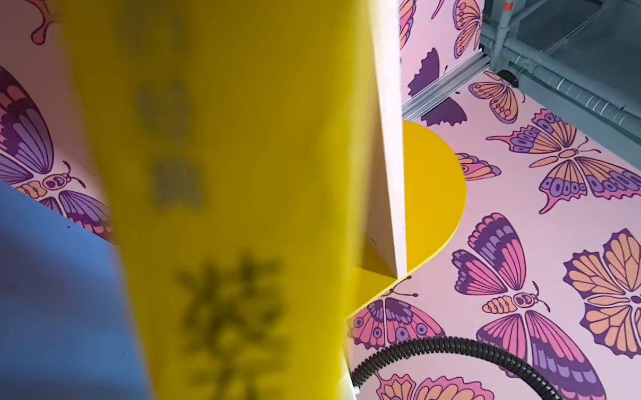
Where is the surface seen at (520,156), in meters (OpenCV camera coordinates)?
(0.409, -0.086, 0.825)

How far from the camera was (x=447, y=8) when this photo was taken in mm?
773

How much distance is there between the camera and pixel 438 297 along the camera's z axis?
72.7cm

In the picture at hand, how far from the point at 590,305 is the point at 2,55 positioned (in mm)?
931

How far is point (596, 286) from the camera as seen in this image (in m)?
0.693

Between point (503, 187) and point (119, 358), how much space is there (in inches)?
29.93

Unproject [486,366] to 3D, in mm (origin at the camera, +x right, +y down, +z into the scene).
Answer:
(275, 266, 661)

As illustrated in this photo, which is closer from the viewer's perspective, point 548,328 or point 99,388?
point 99,388

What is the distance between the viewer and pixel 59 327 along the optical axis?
0.813ft

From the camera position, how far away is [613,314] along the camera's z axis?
2.196 ft

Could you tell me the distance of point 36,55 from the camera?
1.258ft

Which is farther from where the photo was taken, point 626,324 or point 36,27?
point 626,324

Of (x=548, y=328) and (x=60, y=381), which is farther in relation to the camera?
(x=548, y=328)

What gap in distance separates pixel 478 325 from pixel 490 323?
0.018 metres

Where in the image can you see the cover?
(227, 219)

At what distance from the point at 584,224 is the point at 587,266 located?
0.254 ft

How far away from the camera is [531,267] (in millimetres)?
723

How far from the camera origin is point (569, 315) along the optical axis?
679mm
